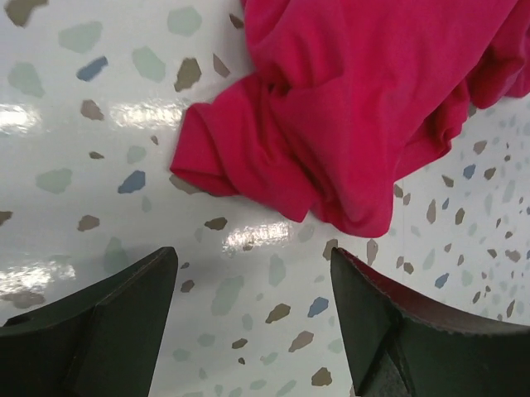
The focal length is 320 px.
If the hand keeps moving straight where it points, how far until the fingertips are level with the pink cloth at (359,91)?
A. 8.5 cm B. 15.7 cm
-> A
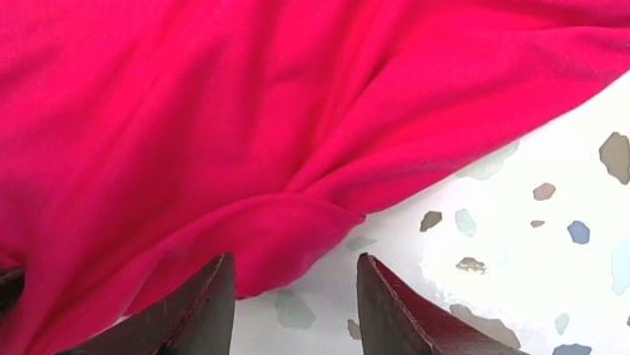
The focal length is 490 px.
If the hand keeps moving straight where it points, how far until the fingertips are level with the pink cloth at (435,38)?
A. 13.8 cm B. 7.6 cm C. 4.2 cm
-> B
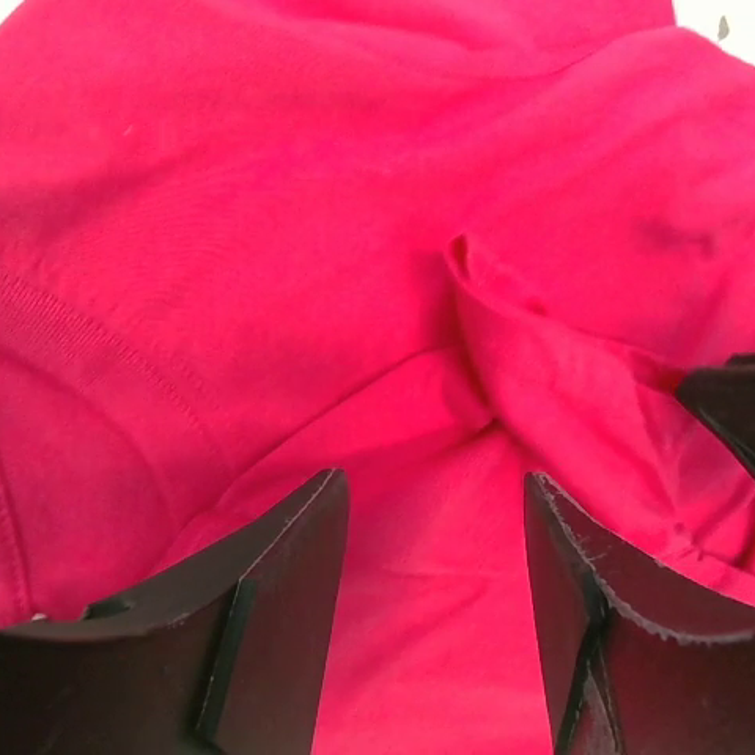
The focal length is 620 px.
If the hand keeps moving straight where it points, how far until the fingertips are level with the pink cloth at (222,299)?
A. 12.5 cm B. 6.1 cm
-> B
